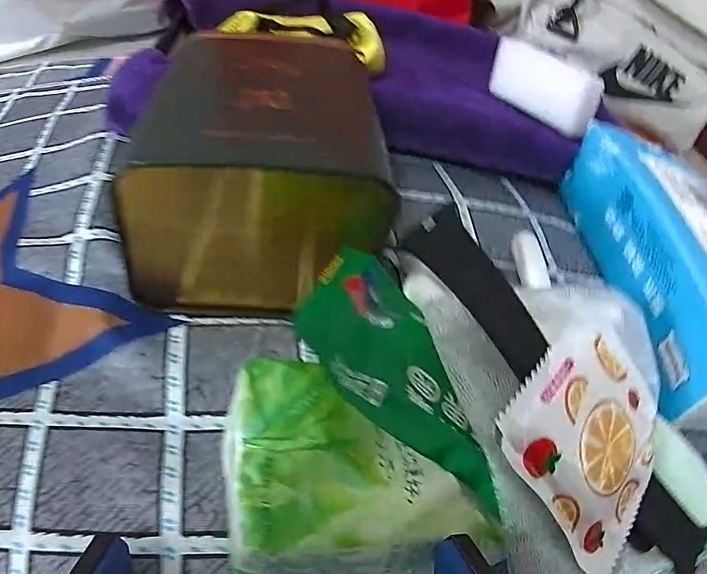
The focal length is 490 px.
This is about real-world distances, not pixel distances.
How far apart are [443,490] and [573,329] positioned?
0.229 ft

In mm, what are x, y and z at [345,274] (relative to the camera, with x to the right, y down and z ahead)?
(-2, -3, 131)

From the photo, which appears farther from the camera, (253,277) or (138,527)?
(253,277)

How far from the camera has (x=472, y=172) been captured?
0.268 meters

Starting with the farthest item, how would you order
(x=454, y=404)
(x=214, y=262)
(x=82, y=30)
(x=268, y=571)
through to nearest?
(x=82, y=30)
(x=214, y=262)
(x=454, y=404)
(x=268, y=571)

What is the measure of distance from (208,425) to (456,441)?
71 mm

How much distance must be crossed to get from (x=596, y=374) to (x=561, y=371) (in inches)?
0.53

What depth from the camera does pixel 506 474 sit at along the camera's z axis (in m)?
0.114

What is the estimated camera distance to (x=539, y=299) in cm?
15.4

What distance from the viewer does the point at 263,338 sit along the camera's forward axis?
0.159 m

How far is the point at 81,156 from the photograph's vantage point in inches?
8.17

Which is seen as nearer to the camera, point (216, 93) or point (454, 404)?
point (454, 404)

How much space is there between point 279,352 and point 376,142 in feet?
0.241

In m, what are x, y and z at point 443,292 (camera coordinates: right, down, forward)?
(0.025, 0.001, 0.138)

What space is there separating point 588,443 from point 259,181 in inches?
4.55

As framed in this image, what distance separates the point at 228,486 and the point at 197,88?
0.411 feet

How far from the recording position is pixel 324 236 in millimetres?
143

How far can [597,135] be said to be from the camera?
0.782ft

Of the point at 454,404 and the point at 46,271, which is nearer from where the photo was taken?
the point at 454,404

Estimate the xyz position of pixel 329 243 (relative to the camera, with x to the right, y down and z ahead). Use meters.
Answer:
(-0.007, -0.013, 0.145)

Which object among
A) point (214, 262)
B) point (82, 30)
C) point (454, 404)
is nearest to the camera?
point (454, 404)

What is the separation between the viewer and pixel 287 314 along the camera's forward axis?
16.9 centimetres

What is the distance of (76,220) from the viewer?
17.7 cm
